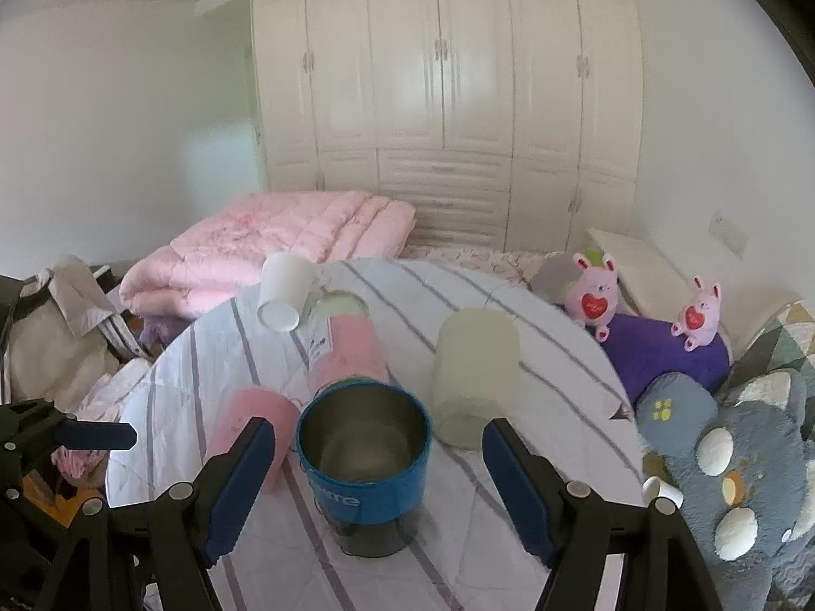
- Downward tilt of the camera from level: 32°
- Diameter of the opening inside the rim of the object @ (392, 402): 6.0 cm
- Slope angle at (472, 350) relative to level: 13°
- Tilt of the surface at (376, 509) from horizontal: 87°
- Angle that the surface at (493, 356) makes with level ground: 14°
